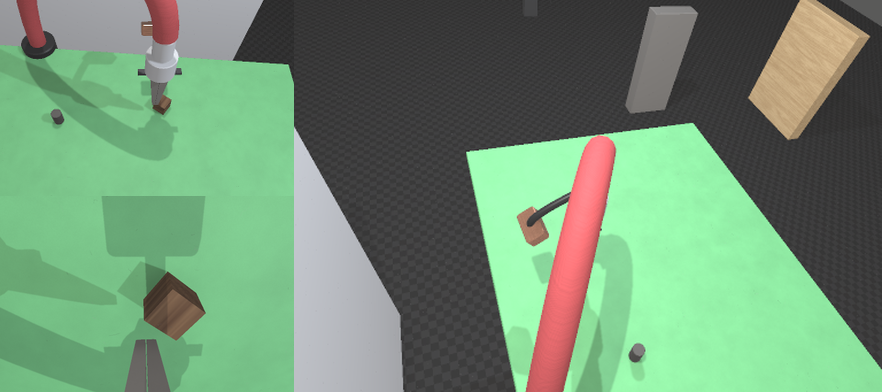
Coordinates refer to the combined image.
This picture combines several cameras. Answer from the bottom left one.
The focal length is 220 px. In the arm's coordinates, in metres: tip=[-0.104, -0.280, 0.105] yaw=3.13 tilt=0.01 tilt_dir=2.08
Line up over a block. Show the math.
Block: pixel (172, 306)
Where the gripper would land: (144, 310)
Gap right in the picture ≈ 0.020 m
Gap up in the picture ≈ 0.023 m
Picture right, in the arm's axes = (cos(yaw), sin(yaw)) = (cos(3.13), sin(3.13)) = (-1.000, 0.012)
Picture up, in the arm's axes = (-sin(yaw), cos(yaw)) = (-0.012, -1.000)
Move = gap right × picture right + gap up × picture up = 0.020 × (-1.000, 0.012) + 0.023 × (-0.012, -1.000) = (-0.020, -0.023) m
Target = tip + move = (-0.104, -0.280) + (-0.020, -0.023) = (-0.124, -0.303) m
Distance to move = √((-0.020)² + (-0.023)²) = 0.030 m
Already lined up (within 0.02 m)? 0.030 ≥ 0.02, so no
